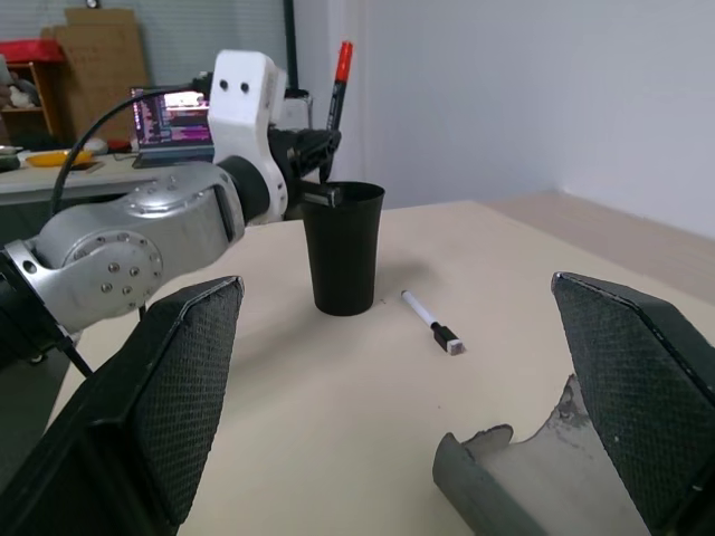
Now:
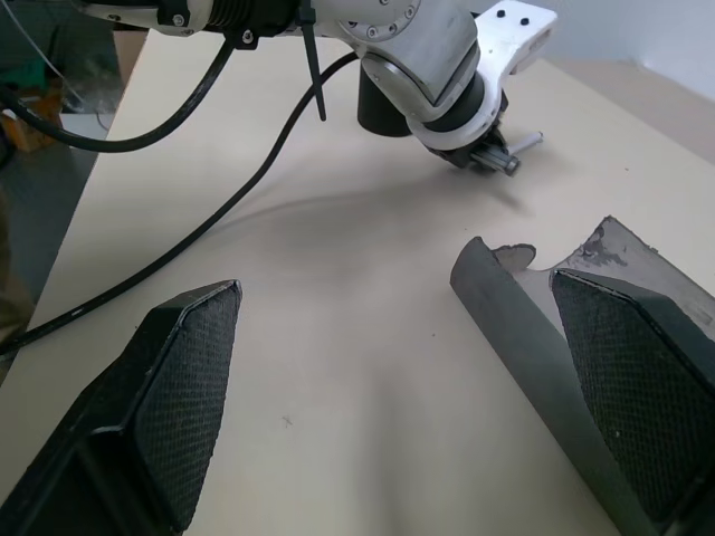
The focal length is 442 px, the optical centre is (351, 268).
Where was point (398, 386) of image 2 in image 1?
out of view
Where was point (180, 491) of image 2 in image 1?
on the gripper
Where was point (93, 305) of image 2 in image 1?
out of view
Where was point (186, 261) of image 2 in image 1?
hidden
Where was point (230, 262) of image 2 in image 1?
[222, 490]
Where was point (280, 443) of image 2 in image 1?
out of view
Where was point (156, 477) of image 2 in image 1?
on the gripper
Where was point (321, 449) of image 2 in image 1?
out of view
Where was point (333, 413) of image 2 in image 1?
out of view
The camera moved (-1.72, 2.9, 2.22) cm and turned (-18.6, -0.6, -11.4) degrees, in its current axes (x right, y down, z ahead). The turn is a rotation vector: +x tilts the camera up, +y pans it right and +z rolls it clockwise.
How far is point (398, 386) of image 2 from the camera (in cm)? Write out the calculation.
Same point in image 1: out of view, so can't triangulate
Depth ≈ 21.1 cm
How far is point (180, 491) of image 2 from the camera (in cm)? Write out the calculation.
Same point in image 1: it moves with the camera, so can't triangulate
Depth ≈ 6.7 cm
